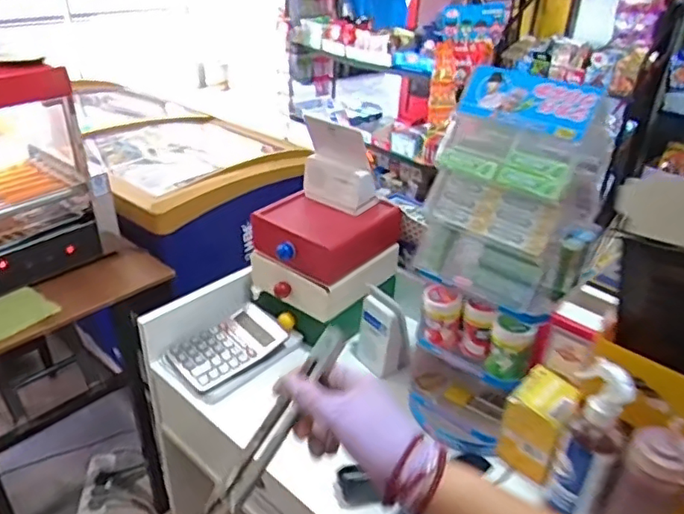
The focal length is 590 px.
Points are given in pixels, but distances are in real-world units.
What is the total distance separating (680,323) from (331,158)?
602 mm

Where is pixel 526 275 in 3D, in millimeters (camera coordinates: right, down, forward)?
(218, 22, 695)

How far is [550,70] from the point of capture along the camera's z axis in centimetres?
226.5

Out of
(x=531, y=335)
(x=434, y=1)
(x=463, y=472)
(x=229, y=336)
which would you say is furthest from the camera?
(x=434, y=1)

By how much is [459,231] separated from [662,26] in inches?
76.78

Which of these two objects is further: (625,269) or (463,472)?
(625,269)

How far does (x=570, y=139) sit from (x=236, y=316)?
64.5 centimetres

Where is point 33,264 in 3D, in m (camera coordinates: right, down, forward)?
(-0.681, 0.016, 1.303)

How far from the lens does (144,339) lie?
100.6 cm

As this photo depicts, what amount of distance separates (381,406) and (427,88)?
218.2 centimetres

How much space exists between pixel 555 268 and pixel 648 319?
13.0cm

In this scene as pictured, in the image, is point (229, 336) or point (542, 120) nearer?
point (542, 120)

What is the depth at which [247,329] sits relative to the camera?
1.038 m

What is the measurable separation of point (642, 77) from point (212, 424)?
1939 millimetres

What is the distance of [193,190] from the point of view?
4.700 feet

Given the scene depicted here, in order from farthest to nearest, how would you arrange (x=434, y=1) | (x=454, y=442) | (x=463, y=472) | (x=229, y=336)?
1. (x=434, y=1)
2. (x=229, y=336)
3. (x=454, y=442)
4. (x=463, y=472)

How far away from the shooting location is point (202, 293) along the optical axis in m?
1.085

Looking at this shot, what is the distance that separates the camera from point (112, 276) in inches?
55.20

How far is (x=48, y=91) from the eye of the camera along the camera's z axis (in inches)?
49.27

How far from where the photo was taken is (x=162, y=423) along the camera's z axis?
1.070 metres

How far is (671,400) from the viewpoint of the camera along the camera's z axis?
23.40 inches

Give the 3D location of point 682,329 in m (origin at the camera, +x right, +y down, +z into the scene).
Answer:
(0.340, 0.072, 0.590)

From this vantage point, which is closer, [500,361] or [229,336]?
[500,361]
